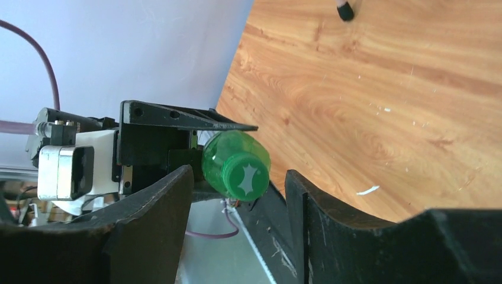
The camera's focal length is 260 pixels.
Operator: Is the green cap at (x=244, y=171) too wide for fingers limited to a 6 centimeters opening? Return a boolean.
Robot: False
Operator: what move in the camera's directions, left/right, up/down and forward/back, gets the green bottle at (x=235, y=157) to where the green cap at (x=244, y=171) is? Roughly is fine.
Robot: Right: 1 centimeter, then down: 1 centimeter, then back: 1 centimeter.
